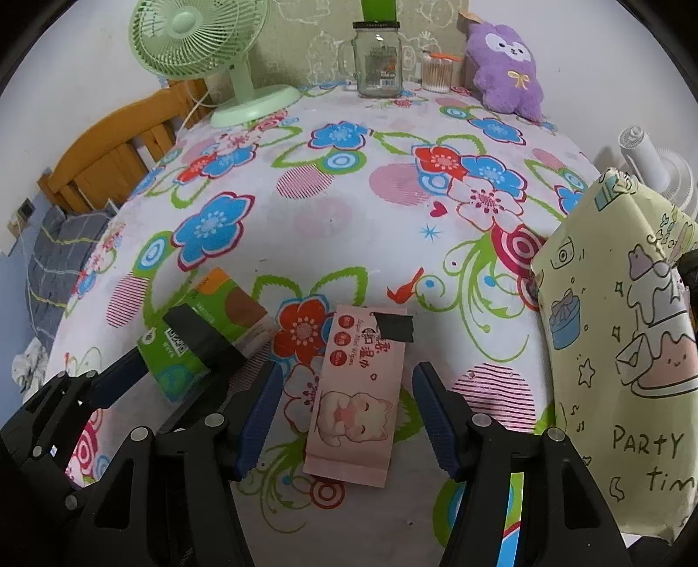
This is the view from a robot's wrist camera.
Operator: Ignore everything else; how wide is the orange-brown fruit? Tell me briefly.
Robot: This photo doesn't show any orange-brown fruit.
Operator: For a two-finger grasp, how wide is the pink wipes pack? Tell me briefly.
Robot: From the image, the width of the pink wipes pack is estimated at 3.9cm.
